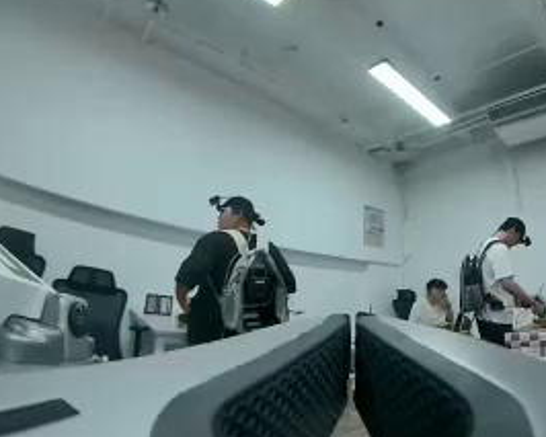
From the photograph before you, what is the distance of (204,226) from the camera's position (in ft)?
9.619

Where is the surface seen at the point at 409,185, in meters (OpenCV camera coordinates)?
(2.118, -0.473, 4.496)

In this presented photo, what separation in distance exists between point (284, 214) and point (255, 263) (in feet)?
5.940

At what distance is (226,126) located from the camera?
122.63 inches

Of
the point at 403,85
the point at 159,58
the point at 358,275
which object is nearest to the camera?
the point at 403,85

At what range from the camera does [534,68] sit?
2.376 m

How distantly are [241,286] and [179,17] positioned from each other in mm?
2559

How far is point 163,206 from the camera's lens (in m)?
2.754

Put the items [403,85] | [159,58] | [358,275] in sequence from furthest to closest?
[358,275] > [159,58] > [403,85]

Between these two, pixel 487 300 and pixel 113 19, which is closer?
pixel 487 300

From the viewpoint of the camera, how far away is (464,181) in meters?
3.701

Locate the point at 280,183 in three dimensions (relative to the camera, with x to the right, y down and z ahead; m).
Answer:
(0.072, -0.376, 3.404)

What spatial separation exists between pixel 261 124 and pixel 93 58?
1.776 metres

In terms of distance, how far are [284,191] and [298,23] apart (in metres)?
1.759

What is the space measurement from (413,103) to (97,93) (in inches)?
112.50

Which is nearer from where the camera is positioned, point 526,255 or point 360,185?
point 526,255

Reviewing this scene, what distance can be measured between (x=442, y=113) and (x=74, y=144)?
3327 mm

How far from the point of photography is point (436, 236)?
4.004 metres

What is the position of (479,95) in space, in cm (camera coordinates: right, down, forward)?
(251.9, -148.4, 303.6)

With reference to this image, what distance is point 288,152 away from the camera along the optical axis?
3.486 metres

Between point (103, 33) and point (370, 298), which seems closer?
point (103, 33)

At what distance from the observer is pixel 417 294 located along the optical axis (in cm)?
414.0

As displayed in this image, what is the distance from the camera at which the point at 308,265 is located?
3538 millimetres
